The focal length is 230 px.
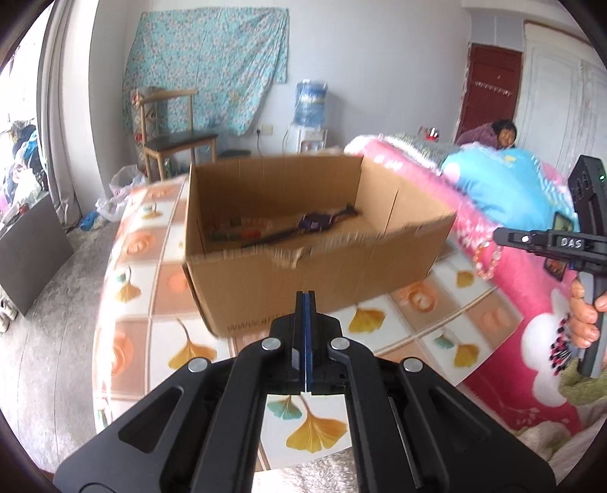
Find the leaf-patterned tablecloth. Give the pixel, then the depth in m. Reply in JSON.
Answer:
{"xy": [315, 432], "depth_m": 0.143}

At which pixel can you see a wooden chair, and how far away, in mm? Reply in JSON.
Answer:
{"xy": [175, 140], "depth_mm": 1083}

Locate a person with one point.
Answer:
[501, 133]

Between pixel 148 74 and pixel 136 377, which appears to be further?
pixel 148 74

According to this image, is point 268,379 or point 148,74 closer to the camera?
point 268,379

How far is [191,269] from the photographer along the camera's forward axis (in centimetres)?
14.6

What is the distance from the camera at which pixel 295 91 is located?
1.634 metres

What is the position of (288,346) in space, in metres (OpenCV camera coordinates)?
(-0.006, 0.040, 0.083)

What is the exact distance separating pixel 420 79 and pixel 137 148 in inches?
106.15

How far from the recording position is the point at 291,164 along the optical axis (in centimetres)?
36.2

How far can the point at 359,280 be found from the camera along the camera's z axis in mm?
228

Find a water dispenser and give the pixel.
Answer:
[311, 110]

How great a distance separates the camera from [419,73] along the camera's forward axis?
173.8 centimetres

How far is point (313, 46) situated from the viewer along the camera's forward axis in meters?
1.409

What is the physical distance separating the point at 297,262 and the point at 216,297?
0.231ft

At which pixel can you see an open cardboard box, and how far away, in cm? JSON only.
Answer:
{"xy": [315, 273], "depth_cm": 19.4}

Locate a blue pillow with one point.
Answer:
[505, 190]

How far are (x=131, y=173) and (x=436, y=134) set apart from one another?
6.475 feet

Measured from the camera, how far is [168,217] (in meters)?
0.369

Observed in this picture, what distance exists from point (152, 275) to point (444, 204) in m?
0.388

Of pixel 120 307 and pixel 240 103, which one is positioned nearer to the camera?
pixel 120 307

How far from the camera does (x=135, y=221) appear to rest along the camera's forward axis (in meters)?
0.350

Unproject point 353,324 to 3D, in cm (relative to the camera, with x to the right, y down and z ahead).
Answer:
(5.2, 9.0, 23.8)
